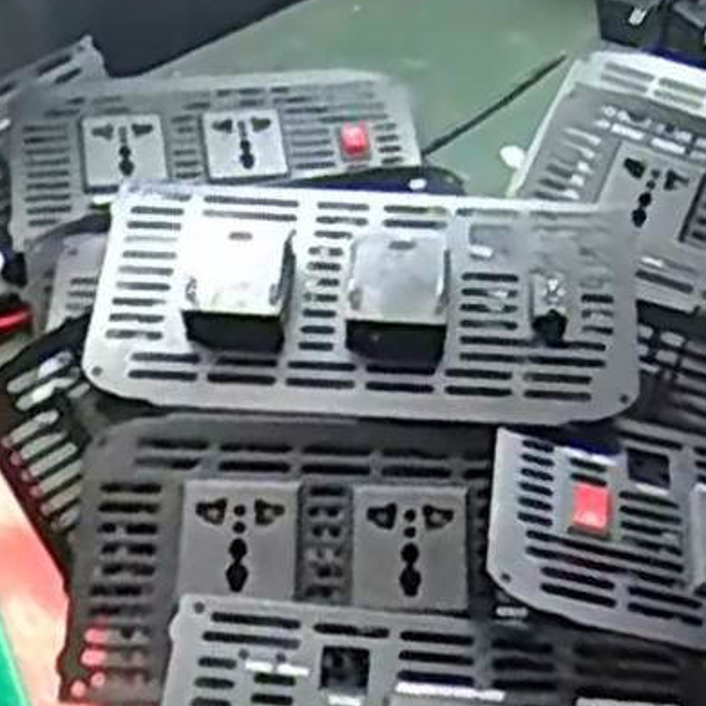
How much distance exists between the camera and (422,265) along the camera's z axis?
471 mm

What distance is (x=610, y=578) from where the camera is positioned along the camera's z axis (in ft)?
1.401

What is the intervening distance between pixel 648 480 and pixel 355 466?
9.8cm

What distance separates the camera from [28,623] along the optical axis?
470mm

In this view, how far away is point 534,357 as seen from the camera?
477 millimetres

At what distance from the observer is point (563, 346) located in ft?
1.570

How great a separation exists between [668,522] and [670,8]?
32.3 centimetres

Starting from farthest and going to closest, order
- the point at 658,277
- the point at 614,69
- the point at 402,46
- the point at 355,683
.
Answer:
the point at 402,46
the point at 614,69
the point at 658,277
the point at 355,683

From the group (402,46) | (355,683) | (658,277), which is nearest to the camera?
(355,683)

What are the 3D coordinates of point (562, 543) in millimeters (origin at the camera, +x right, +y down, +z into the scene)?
(65, 59, 433)

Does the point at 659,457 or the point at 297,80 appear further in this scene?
the point at 297,80

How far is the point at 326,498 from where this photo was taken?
1.513 ft

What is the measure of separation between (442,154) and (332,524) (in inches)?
10.15

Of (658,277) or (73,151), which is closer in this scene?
(658,277)

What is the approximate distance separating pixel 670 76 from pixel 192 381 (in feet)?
0.914

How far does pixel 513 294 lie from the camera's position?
48.7cm

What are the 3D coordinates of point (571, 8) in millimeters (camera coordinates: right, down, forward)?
(115, -182, 709)

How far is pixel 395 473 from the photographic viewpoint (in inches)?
18.31

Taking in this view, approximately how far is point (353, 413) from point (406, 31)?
1.132ft

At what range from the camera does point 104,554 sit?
44.8 cm

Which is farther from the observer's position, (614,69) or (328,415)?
(614,69)

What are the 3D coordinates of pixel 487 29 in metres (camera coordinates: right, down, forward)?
(0.074, -0.176, 0.737)

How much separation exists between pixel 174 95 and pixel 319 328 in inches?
8.75
